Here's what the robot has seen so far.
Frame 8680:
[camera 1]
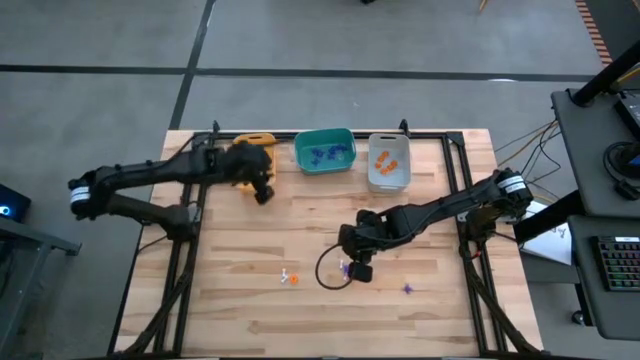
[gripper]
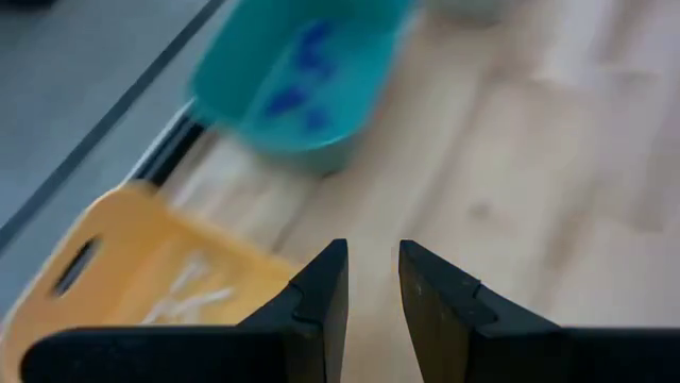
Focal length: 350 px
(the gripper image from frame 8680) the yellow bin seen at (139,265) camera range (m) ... 0.298
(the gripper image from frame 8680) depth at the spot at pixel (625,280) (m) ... 0.264
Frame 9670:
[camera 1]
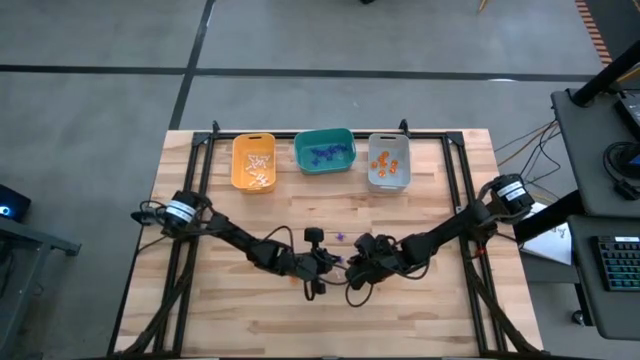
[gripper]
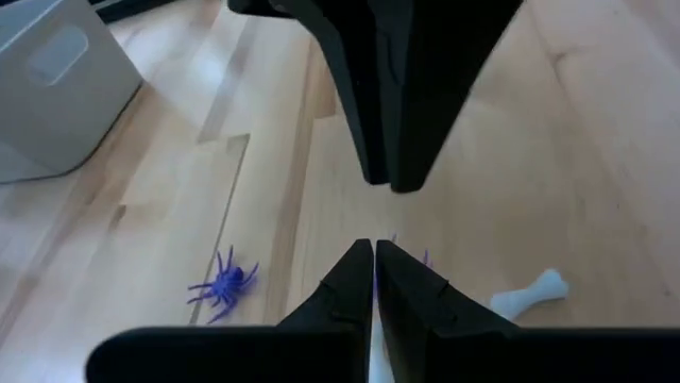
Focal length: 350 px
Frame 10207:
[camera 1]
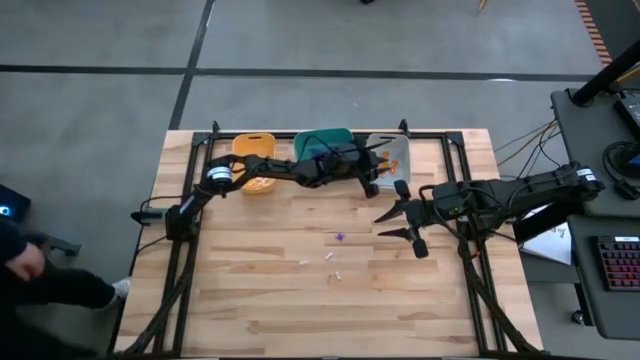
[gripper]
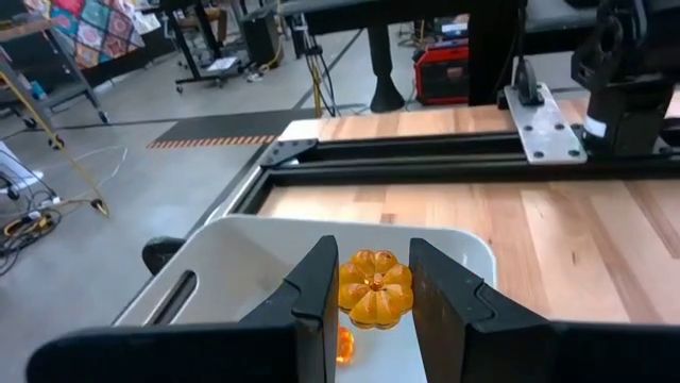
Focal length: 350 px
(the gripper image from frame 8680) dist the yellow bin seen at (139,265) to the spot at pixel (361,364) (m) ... 0.206
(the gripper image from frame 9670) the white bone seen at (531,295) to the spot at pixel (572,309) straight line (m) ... 0.012
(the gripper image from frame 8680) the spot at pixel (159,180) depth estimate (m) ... 0.335
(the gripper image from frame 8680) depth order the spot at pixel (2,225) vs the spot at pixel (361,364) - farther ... spot at pixel (2,225)
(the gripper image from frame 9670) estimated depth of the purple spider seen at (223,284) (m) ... 0.157
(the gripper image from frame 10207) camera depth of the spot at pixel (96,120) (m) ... 3.712
